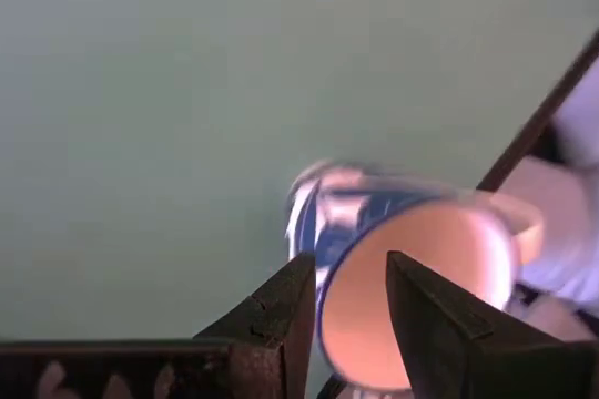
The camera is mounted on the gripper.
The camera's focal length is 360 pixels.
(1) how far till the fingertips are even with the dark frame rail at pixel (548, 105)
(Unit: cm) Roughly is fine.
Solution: 18cm.
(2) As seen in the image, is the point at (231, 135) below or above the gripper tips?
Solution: Above.
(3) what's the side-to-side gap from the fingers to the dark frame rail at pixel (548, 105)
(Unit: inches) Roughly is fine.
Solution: Right 6in.
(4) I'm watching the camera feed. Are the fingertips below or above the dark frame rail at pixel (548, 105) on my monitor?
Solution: Below.
